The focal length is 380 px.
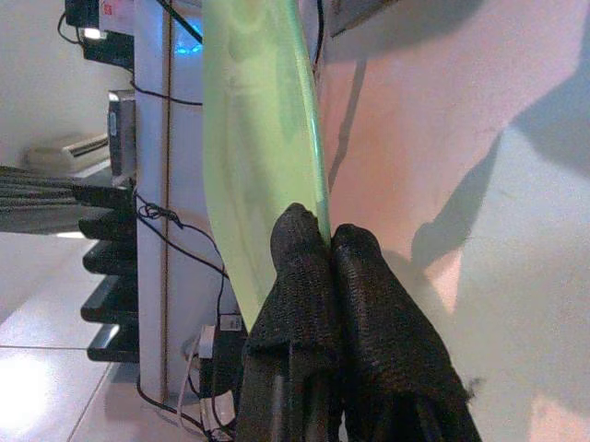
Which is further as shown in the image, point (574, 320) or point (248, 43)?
point (248, 43)

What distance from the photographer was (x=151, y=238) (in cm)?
56.8

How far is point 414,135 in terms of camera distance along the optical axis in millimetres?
191

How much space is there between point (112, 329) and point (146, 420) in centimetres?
18.6

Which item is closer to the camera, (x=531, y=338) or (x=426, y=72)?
(x=531, y=338)

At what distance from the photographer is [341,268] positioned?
77 millimetres

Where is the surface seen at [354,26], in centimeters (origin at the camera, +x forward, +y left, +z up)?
(33.7, -5.2, 18.3)

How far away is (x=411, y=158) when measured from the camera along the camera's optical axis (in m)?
0.193

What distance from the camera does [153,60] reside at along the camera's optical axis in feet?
1.572

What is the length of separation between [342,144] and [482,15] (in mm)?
213

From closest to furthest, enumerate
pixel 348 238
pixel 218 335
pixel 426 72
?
pixel 348 238 → pixel 426 72 → pixel 218 335

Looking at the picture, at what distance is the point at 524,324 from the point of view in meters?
0.108

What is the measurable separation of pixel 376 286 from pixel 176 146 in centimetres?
50.9

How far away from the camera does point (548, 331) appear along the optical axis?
0.099m

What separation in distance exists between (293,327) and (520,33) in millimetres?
121

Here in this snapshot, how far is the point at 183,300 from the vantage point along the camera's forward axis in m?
0.635

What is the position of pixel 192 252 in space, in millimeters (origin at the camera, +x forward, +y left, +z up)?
(593, 166, -41)

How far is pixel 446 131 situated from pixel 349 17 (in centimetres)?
23.8

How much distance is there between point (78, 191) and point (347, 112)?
462mm

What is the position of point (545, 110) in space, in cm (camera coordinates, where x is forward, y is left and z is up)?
(10.8, -7.2, 3.4)

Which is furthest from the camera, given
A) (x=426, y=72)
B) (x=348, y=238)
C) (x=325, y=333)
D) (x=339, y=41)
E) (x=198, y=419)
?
(x=198, y=419)

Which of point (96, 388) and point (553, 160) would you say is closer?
point (553, 160)

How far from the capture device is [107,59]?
531mm
